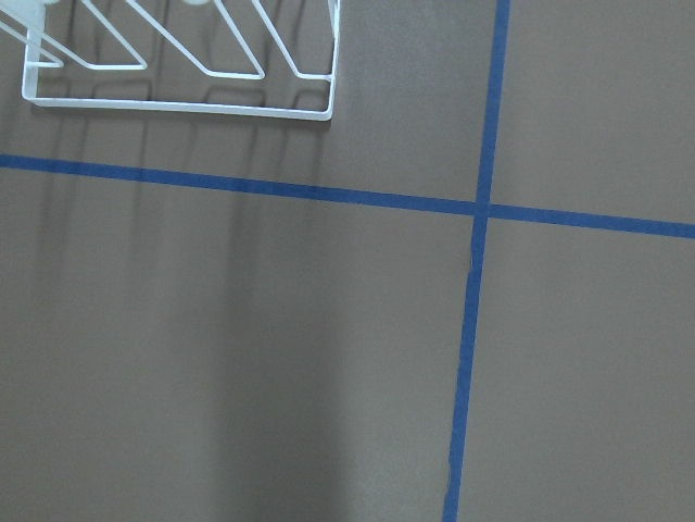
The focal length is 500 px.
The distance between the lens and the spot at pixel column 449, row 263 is 359 mm.
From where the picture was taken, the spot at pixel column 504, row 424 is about 352 mm away.
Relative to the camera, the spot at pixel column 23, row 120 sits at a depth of 379 mm.
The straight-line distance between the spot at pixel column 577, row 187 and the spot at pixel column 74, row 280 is 372 mm.
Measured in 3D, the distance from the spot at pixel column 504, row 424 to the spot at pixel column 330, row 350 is 132 mm.
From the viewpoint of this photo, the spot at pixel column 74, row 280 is 372 mm away.
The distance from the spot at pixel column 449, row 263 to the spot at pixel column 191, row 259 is 187 mm.
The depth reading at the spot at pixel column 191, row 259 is 368 mm.
